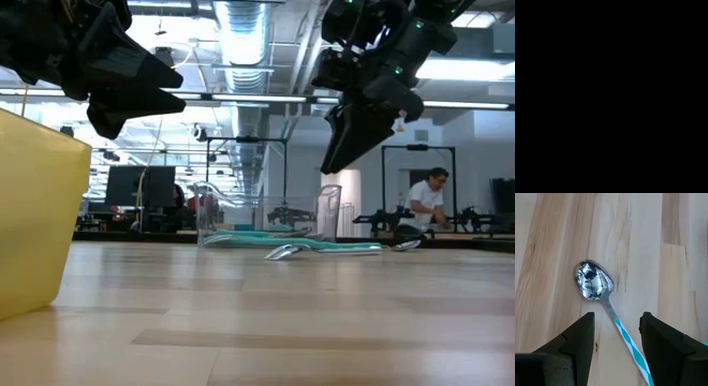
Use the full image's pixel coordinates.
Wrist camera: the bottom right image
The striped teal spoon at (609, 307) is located 0.100 m from the end effector's fingertips.
